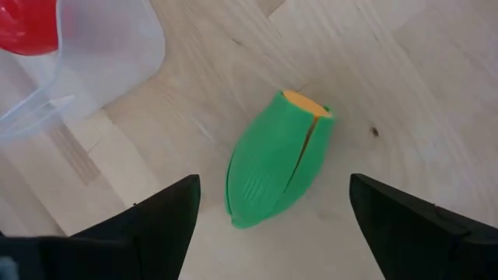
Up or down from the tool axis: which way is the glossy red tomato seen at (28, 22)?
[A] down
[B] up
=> [B] up
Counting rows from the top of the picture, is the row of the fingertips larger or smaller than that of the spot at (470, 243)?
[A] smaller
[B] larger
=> [A] smaller
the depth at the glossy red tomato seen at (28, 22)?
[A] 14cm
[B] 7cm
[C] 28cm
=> [A] 14cm
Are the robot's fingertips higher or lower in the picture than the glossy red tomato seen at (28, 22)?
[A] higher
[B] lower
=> [B] lower
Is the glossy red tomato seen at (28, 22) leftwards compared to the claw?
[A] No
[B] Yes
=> [B] Yes
